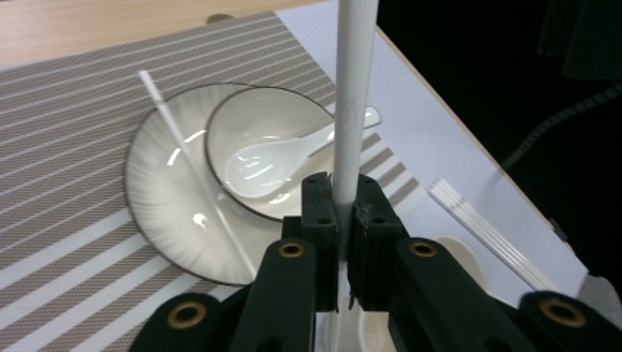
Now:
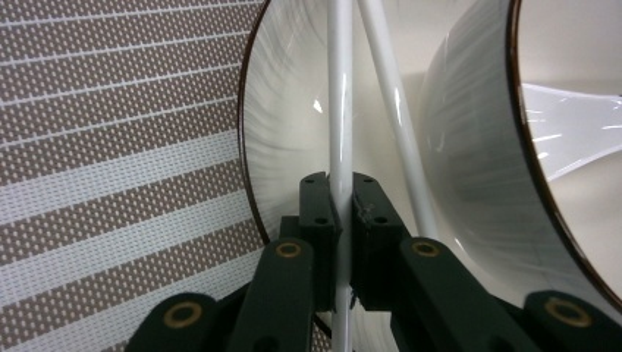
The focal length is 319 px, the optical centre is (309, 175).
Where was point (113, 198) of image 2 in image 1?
[79, 250]
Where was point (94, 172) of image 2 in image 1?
[67, 241]
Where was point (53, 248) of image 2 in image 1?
[54, 279]
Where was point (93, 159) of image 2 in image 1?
[65, 235]
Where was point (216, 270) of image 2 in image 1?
[137, 270]
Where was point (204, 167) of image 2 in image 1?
[121, 225]
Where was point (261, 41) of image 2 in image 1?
[131, 164]
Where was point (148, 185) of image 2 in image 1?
[95, 240]
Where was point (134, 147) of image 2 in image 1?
[84, 225]
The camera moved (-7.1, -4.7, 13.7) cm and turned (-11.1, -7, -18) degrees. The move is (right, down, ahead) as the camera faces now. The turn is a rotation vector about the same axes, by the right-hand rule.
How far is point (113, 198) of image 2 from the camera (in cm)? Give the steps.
In image 1: (79, 250)
Lens distortion: small
Corrected for the turn = (79, 250) rotated by (11.1, 7, 18) degrees = (133, 122)
Disparity in y = 122 - 198 = -76 px
Pixels from centre = 122 - 175 = -53 px
Depth = (focal length * move down - pixels from centre * move ahead) / disparity = (319 * (-4.7) - (-53) * 13.7) / (-76) = (-1499.3 - (-726.1)) / (-76) = -773.2 / (-76) = 10.2 cm
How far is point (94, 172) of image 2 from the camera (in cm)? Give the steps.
In image 1: (67, 241)
Lens distortion: small
Corrected for the turn = (67, 241) rotated by (11.1, 7, 18) degrees = (124, 111)
Disparity in y = 111 - 172 = -61 px
Pixels from centre = 111 - 175 = -64 px
Depth = (focal length * move down - pixels from centre * move ahead) / disparity = (319 * (-4.7) - (-64) * 13.7) / (-61) = (-1499.3 - (-876.8)) / (-61) = -622.5 / (-61) = 10.2 cm
